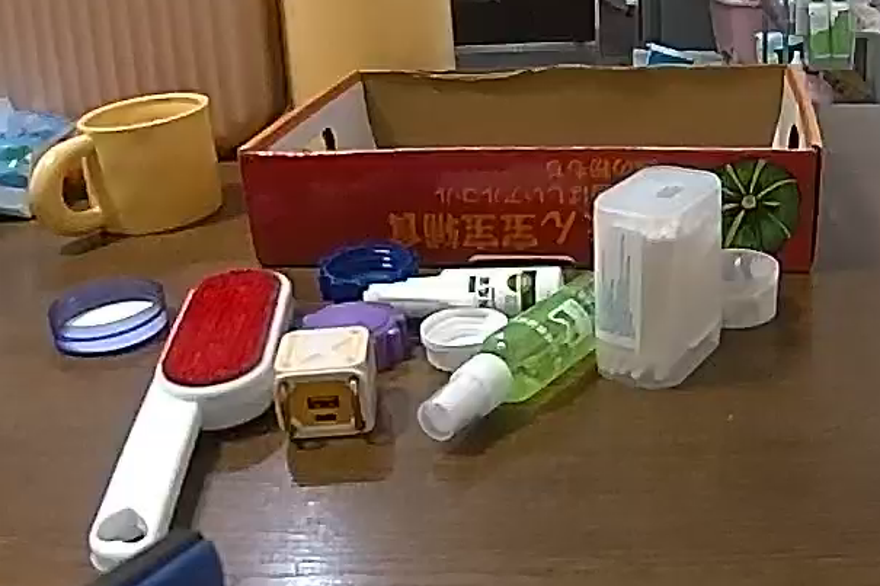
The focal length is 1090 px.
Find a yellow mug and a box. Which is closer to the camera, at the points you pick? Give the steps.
Yellow mug: at (136, 166), depth ≈ 67.6 cm
Box: at (458, 166), depth ≈ 58.6 cm
Comparison: 58.6 < 67.6
Closer: box
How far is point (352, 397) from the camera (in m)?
0.44
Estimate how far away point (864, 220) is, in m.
0.67
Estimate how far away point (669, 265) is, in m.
0.46
